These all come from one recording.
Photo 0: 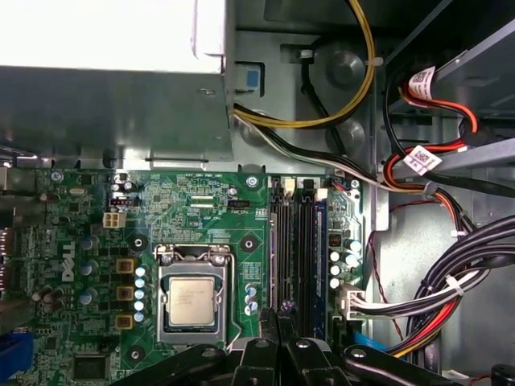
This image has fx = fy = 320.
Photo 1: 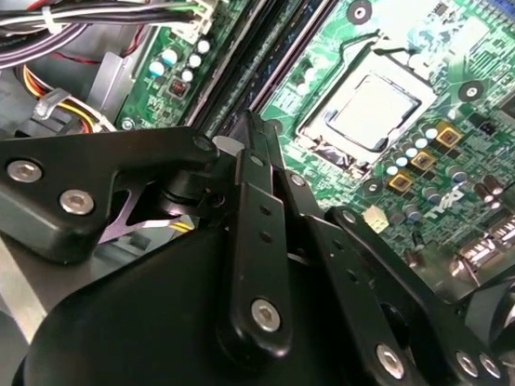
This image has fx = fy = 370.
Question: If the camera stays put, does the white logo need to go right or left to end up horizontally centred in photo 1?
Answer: left

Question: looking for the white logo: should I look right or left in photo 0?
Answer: left

